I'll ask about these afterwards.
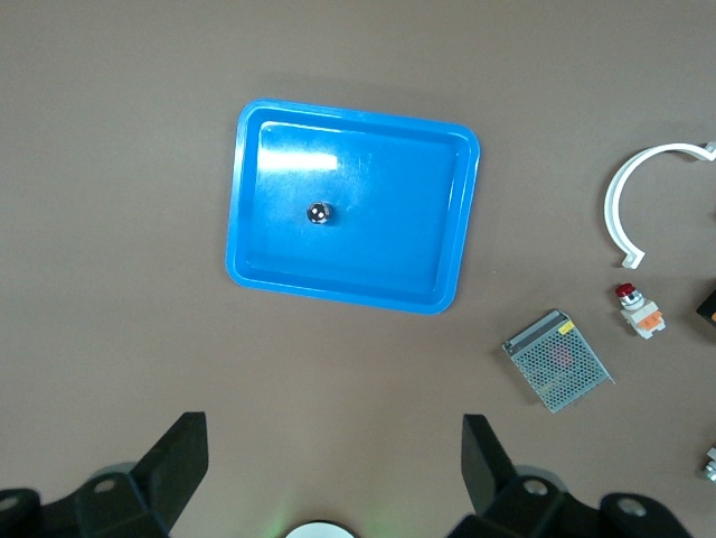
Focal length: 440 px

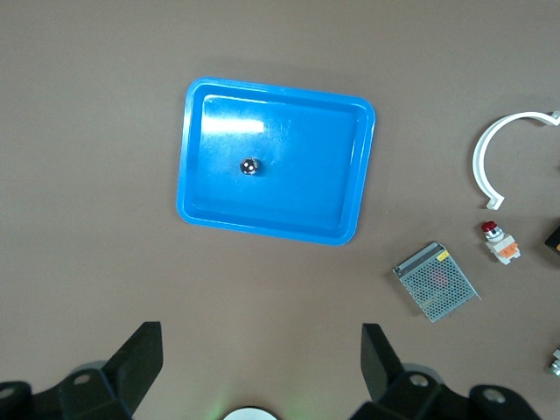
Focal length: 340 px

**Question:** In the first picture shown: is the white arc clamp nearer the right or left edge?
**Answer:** Right.

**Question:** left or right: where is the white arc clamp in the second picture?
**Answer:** Right.

